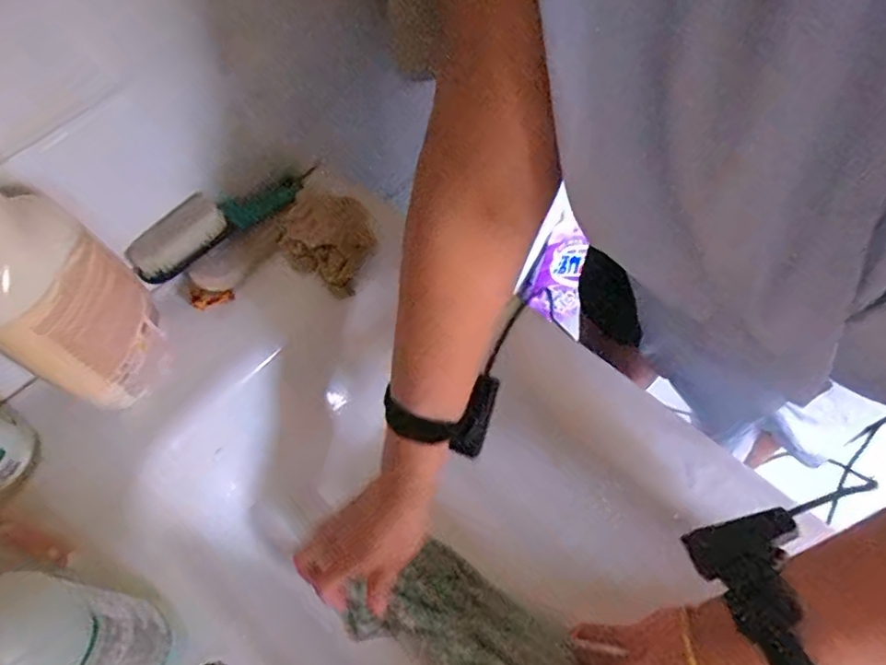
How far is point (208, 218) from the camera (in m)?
0.507
